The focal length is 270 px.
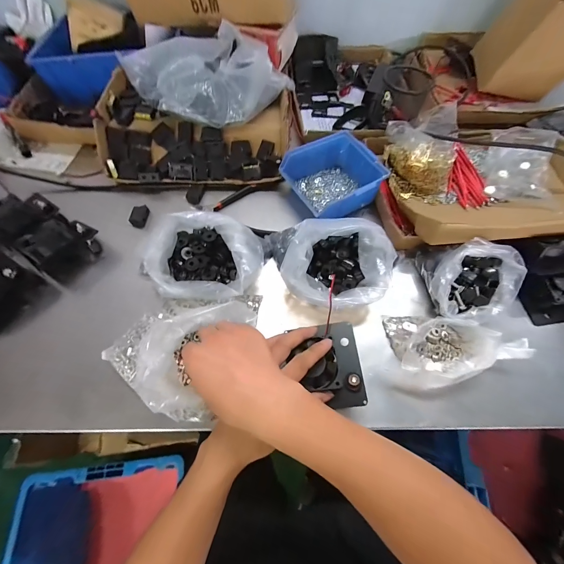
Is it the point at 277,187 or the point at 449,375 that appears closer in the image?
the point at 449,375

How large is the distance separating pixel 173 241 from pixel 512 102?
0.753 meters

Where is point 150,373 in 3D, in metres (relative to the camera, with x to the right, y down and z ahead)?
(-0.132, 0.092, 0.269)

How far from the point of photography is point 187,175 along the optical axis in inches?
18.08

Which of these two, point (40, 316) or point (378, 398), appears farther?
point (40, 316)

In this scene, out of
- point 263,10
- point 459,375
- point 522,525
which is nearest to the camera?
point 459,375

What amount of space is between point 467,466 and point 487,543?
312mm

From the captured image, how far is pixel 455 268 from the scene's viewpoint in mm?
338

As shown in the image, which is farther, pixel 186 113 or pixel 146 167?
pixel 146 167

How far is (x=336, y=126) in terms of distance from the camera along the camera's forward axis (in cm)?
53.6

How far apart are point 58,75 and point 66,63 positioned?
0.093 ft

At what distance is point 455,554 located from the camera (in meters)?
0.199

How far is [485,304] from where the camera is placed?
352 mm

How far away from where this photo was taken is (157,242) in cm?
33.6

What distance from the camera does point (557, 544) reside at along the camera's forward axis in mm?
572

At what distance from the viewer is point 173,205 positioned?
544mm

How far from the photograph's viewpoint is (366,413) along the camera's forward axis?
12.75 inches

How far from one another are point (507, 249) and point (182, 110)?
50.1cm

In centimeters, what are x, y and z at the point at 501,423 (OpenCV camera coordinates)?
(26.0, 16.7, 31.9)

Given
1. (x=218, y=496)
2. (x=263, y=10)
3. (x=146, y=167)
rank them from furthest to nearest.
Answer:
1. (x=263, y=10)
2. (x=146, y=167)
3. (x=218, y=496)

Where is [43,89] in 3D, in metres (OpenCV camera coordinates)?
(-0.458, -0.370, 0.516)

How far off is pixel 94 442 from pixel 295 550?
0.636m

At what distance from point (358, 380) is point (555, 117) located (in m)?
0.696
